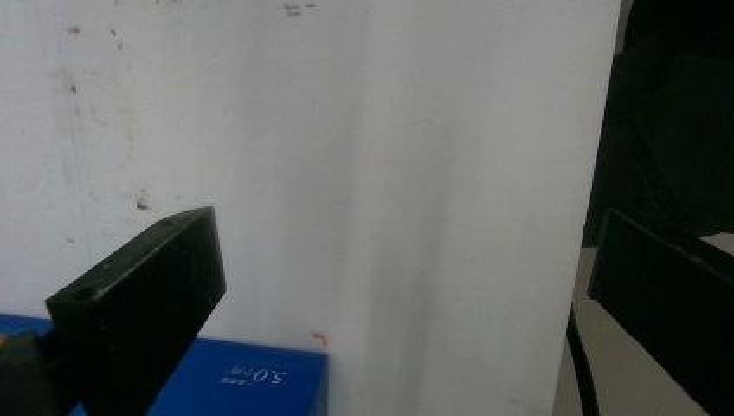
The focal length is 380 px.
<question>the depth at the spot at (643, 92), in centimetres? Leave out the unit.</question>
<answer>29.3</answer>
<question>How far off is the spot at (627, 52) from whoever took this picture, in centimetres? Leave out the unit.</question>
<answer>33.7</answer>
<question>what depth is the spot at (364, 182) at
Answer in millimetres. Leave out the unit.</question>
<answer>210</answer>
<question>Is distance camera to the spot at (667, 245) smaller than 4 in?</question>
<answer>Yep.</answer>
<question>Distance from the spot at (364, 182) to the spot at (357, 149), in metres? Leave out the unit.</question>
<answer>0.019</answer>
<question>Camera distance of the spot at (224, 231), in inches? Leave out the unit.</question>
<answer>8.9</answer>
